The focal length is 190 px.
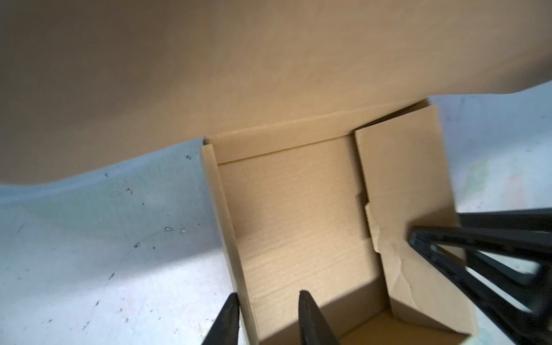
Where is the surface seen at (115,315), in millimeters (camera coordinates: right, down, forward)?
(-100, 77, 126)

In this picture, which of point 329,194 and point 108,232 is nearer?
point 108,232

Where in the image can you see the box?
[298, 223]

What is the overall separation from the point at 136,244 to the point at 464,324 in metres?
0.225

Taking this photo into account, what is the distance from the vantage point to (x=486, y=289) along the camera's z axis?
115mm

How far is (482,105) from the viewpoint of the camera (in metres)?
0.212

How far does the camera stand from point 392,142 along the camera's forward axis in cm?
14.5

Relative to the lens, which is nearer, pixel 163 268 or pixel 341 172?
pixel 163 268

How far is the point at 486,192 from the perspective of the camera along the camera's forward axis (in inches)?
8.36

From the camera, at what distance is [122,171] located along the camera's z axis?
12.8cm

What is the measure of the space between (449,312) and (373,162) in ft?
0.361

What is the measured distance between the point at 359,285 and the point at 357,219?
0.175ft

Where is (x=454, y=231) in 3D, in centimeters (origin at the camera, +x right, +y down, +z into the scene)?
(11.6, 2.5, 12.0)

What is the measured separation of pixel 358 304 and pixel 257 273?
0.097 meters

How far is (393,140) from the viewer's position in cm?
14.5

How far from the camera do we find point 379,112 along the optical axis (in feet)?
0.428

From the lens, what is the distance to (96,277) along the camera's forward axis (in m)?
0.124
